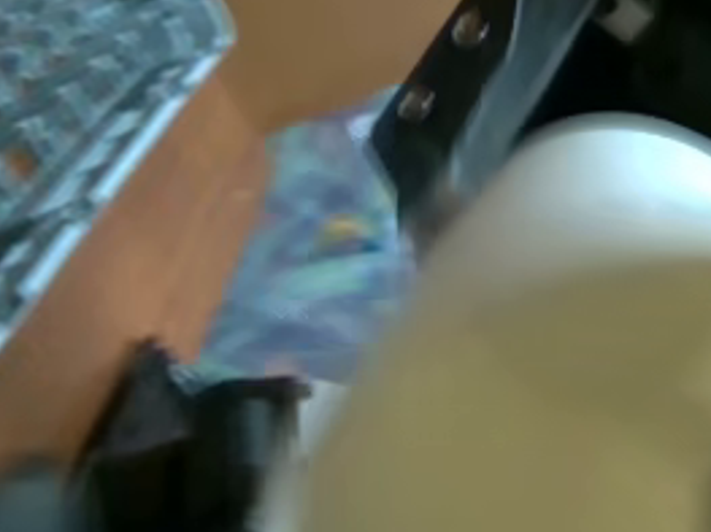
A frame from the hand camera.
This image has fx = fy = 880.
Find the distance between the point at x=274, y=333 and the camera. ~45.4 in.
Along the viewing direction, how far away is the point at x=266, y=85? ~38.4 in.
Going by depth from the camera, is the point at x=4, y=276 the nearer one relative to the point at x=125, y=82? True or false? True.
